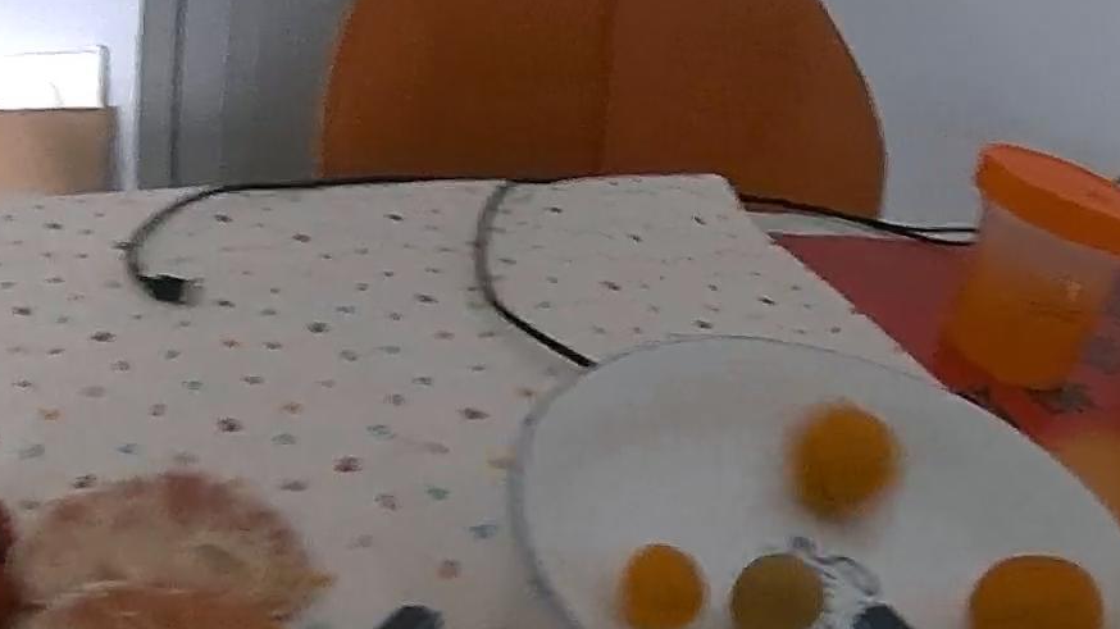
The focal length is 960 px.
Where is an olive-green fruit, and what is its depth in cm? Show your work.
Location: (775, 598)
Edge pixels: (729, 602), (824, 602)
Size in the image = 824 - 729 = 95 px
Real size: about 2.7 cm
Distance = focal length * real size / size in the image = 960 * 2.7 / 95 = 27.3 cm
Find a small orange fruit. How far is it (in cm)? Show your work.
Location: (661, 591)
Edge pixels: (623, 571), (697, 614)
Size in the image = sqrt((697 - 623)^2 + (614 - 571)^2) = 86 px
Real size: about 2.4 cm
Distance = focal length * real size / size in the image = 960 * 2.4 / 86 = 26.8 cm
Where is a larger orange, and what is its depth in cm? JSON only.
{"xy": [1034, 612], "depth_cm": 26.1}
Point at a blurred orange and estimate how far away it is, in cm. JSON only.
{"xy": [842, 459], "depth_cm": 31.4}
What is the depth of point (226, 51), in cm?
144.1
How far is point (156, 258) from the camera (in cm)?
39.2
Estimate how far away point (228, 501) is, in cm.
25.2
